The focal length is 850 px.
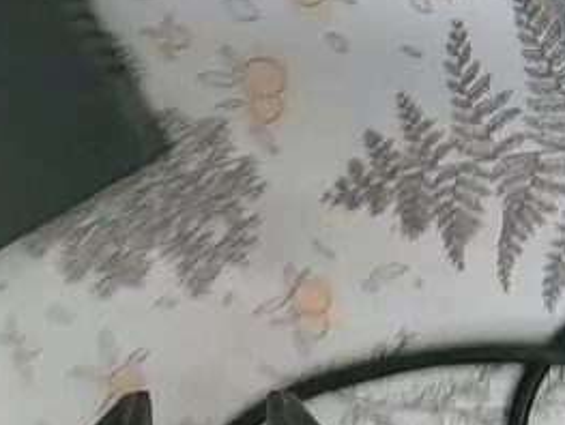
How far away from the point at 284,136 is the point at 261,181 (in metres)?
0.013

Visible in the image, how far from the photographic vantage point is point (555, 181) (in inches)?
8.56

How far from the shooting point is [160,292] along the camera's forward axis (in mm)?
236

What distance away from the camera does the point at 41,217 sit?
8.22 inches

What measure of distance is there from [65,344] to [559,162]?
0.472 ft

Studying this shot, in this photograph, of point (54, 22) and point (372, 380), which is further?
point (372, 380)

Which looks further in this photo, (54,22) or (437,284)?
(437,284)

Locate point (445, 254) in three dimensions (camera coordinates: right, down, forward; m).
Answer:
(0.042, 0.011, 0.224)

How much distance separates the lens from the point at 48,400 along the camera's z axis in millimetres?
247

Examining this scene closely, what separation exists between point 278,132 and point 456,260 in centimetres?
5.7

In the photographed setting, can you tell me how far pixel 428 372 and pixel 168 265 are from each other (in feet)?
0.253

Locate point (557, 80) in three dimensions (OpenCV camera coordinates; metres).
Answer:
(0.066, -0.031, 0.213)

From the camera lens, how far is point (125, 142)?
0.666 ft

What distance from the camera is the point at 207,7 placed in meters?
0.219

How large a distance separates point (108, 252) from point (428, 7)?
0.346ft

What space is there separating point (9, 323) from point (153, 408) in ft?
0.163

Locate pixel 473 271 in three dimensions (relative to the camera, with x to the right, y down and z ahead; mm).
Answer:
(49, 16, 224)

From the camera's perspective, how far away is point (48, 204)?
8.18 inches

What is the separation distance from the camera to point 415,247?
0.737 ft

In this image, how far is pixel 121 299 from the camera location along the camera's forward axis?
0.237 meters
